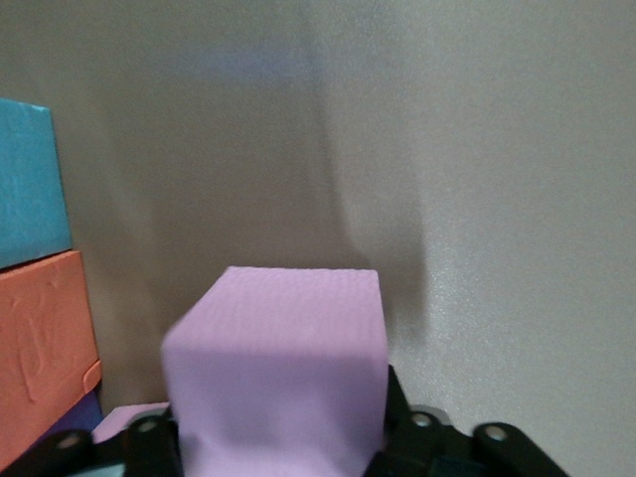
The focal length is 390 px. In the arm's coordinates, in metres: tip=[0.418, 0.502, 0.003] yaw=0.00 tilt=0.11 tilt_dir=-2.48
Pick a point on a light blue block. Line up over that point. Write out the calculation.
Light blue block: pixel (34, 221)
Where the gripper would land: (295, 380)
Offset right in the picture: about -0.096 m
Offset up in the picture: about 0.070 m
Picture right, in the arm's axes = (cos(yaw), sin(yaw)) = (cos(0.00), sin(0.00)) = (1.000, 0.000)
Picture up, in the arm's axes = (-sin(yaw), cos(yaw)) = (0.000, 1.000)
Move = offset right * picture right + offset up * picture up = -0.096 * (1.000, 0.000) + 0.070 * (0.000, 1.000) = (-0.096, 0.070) m
Target = tip + move = (0.418, 0.502) + (-0.096, 0.070) = (0.322, 0.572) m
Length of the move = sqrt((-0.096)^2 + 0.070^2) = 0.119 m
Lined up before moving (within 0.02 m)? 0.119 >= 0.02, so no
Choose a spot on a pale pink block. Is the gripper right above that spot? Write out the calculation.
Pale pink block: pixel (274, 362)
Where the gripper would land: (295, 380)
Offset right in the picture: about 0.003 m
Offset up in the picture: about 0.037 m
Picture right, in the arm's axes = (cos(yaw), sin(yaw)) = (cos(0.00), sin(0.00)) = (1.000, 0.000)
Picture up, in the arm's axes = (-sin(yaw), cos(yaw)) = (0.000, 1.000)
Move = offset right * picture right + offset up * picture up = 0.003 * (1.000, 0.000) + 0.037 * (0.000, 1.000) = (0.003, 0.037) m
Target = tip + move = (0.418, 0.502) + (0.003, 0.037) = (0.421, 0.539) m
Length of the move = sqrt(0.003^2 + 0.037^2) = 0.037 m
Lined up (within 0.02 m)? 0.037 >= 0.02, so no
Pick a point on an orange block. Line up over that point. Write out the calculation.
Orange block: pixel (50, 362)
Where the gripper would land: (295, 380)
Offset right in the picture: about -0.091 m
Offset up in the picture: about 0.017 m
Picture right, in the arm's axes = (cos(yaw), sin(yaw)) = (cos(0.00), sin(0.00)) = (1.000, 0.000)
Picture up, in the arm's axes = (-sin(yaw), cos(yaw)) = (0.000, 1.000)
Move = offset right * picture right + offset up * picture up = -0.091 * (1.000, 0.000) + 0.017 * (0.000, 1.000) = (-0.091, 0.017) m
Target = tip + move = (0.418, 0.502) + (-0.091, 0.017) = (0.327, 0.519) m
Length of the move = sqrt((-0.091)^2 + 0.017^2) = 0.093 m
Lined up before moving (within 0.02 m)? 0.093 >= 0.02, so no
